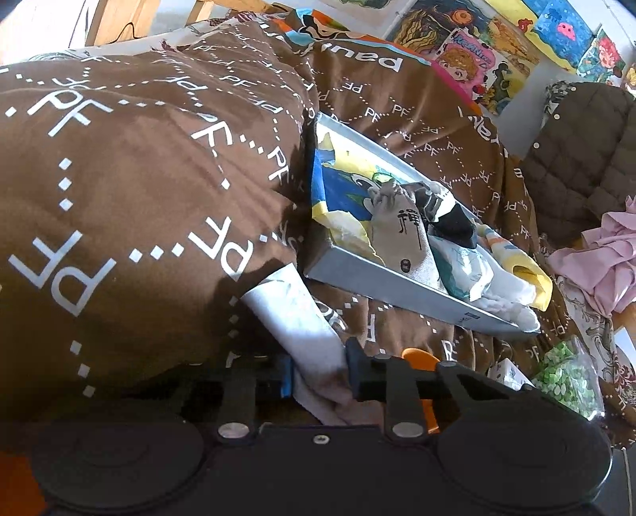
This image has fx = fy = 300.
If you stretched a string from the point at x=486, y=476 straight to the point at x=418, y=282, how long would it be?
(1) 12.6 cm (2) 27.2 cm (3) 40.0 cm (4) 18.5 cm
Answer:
4
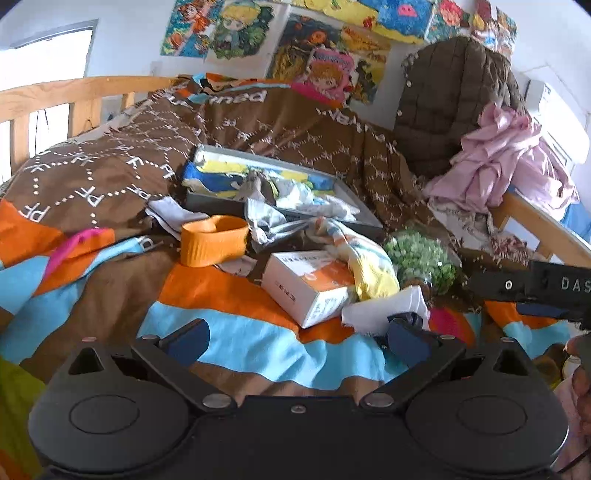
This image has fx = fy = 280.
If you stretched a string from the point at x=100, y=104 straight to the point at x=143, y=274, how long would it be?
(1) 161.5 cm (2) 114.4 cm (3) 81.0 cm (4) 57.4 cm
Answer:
4
